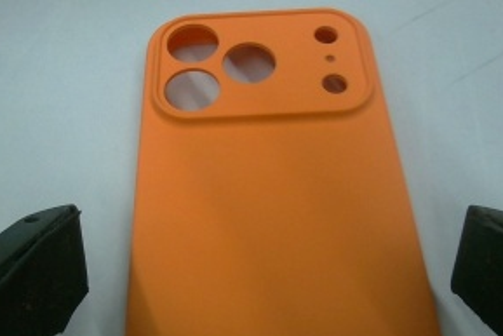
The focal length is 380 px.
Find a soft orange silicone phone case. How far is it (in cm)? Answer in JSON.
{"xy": [282, 324], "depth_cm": 8.2}
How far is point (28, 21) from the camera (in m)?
0.148
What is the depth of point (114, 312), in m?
0.104
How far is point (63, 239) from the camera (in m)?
0.079
